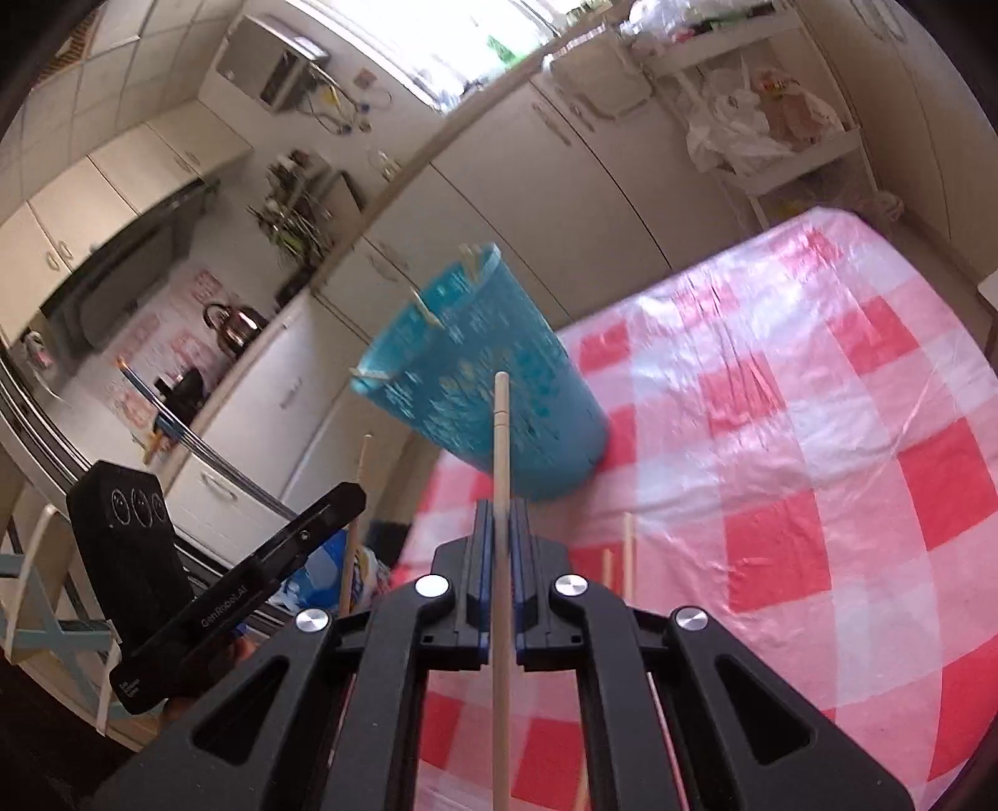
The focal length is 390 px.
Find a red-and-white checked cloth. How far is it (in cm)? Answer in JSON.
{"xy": [802, 454], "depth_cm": 16.1}
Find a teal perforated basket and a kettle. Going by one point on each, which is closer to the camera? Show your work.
Teal perforated basket: at (431, 375), depth ≈ 19.6 cm
Kettle: at (237, 325), depth ≈ 128.6 cm
Compare the depths: 19.6 < 128.6
Closer to the camera: teal perforated basket
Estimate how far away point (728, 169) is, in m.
0.558
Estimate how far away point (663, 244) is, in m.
0.915
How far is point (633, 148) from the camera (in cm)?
72.3
